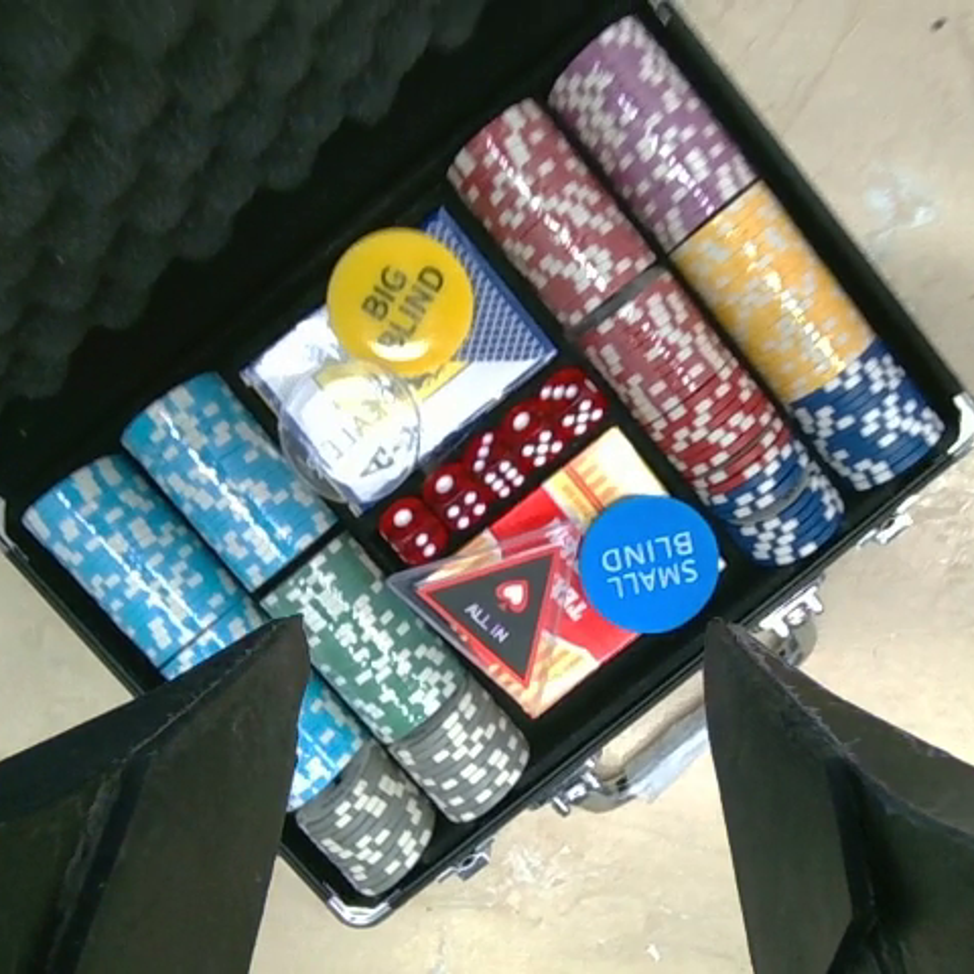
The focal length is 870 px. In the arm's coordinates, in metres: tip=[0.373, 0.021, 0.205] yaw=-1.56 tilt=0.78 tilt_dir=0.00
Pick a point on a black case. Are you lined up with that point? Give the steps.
Black case: at (230, 299)
Spot straight below the gripper: (516, 536)
Gap right in the image ~ -0.097 m
Gap up in the image ~ 0.080 m
Image right, in the arm's axes = (cos(yaw), sin(yaw)) = (cos(-1.56), sin(-1.56)) = (0.011, -1.000)
Image up, in the arm's axes = (-sin(yaw), cos(yaw)) = (1.000, 0.011)
Move = gap right * image right + gap up * image up = -0.097 * (0.011, -1.000) + 0.080 * (1.000, 0.011) = (0.079, 0.098) m
Goal = tip + move = (0.373, 0.021) + (0.079, 0.098) = (0.452, 0.119) m
Distance to move = sqrt(0.079**2 + 0.098**2) = 0.126 m
Lined up (within 0.02 m)? 0.126 >= 0.02, so no
